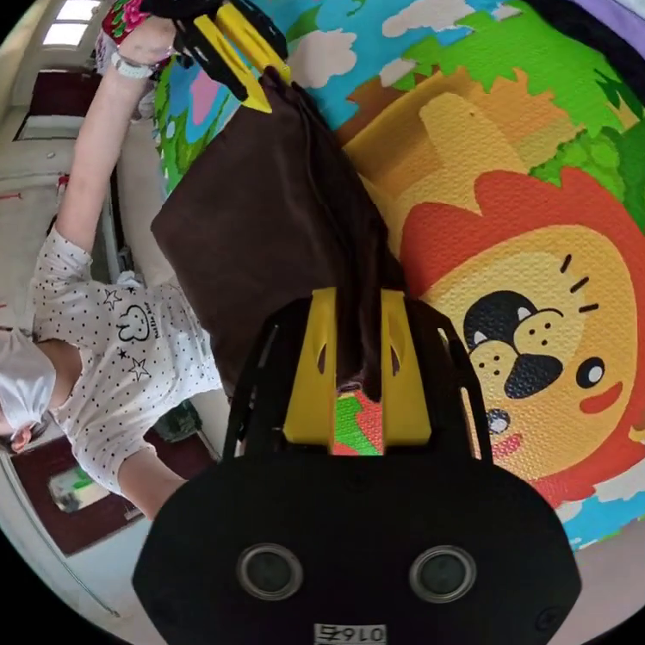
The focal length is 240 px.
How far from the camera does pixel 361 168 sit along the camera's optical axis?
6.22 inches

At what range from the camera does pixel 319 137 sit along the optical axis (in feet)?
0.519

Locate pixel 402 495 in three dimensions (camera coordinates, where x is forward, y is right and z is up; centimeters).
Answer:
(4.4, 1.6, -3.9)

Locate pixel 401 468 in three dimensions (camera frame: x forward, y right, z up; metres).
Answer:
(0.049, 0.017, -0.034)

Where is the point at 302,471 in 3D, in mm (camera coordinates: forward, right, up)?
(51, -5, -35)

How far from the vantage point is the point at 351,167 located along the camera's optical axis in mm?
154

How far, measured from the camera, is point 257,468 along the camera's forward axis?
0.173 ft

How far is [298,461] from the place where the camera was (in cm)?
5.4

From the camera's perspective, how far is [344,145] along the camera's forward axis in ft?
0.525

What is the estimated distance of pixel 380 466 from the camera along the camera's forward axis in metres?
0.050

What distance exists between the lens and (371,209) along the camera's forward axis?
15.6 centimetres

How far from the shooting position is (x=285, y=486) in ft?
0.160
